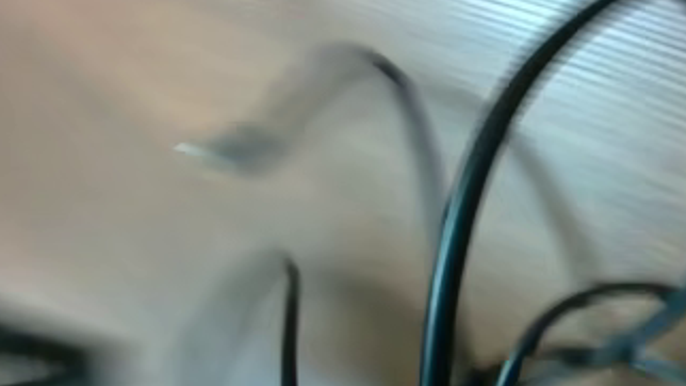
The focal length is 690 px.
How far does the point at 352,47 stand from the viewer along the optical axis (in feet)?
0.684

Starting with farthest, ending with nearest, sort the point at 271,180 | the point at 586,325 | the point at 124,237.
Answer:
the point at 124,237 → the point at 271,180 → the point at 586,325

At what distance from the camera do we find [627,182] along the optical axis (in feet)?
0.469

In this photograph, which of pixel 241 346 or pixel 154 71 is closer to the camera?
pixel 241 346

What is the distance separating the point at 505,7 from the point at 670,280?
3.05 inches

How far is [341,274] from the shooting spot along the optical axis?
204mm

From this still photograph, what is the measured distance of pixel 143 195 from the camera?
0.288 m

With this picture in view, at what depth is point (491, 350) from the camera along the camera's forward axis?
164mm

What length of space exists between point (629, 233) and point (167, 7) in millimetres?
207

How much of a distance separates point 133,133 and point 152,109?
1.7cm

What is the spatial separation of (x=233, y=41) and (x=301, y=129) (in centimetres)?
5.0

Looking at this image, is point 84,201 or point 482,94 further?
point 84,201

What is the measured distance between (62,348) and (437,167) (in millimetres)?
121

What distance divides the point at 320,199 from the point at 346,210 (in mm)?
11

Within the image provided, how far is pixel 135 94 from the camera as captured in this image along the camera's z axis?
11.74 inches

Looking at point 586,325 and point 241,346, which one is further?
point 241,346

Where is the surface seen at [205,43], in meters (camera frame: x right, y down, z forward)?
(-0.048, -0.053, 0.263)

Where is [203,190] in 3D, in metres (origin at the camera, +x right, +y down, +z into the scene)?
(-0.049, 0.000, 0.258)

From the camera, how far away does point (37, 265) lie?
35.8cm

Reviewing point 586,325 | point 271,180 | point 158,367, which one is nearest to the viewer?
point 586,325

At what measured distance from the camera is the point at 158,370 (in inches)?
10.71

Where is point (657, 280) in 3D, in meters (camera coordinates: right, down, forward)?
(0.066, 0.018, 0.136)

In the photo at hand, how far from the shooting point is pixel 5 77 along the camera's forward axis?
0.399m
